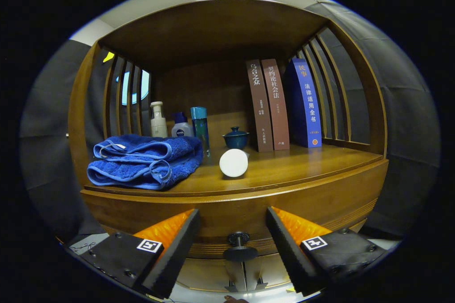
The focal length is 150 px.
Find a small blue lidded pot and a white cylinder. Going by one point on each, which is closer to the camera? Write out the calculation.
Small blue lidded pot: pixel (235, 138), depth: about 37.5 cm
White cylinder: pixel (233, 162), depth: about 17.9 cm
Comparison: 17.9 < 37.5
Answer: white cylinder
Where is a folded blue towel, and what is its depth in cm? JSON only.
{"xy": [146, 161], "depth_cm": 16.2}
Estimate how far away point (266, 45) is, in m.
0.336
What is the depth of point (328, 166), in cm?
17.2
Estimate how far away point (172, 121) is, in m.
0.479
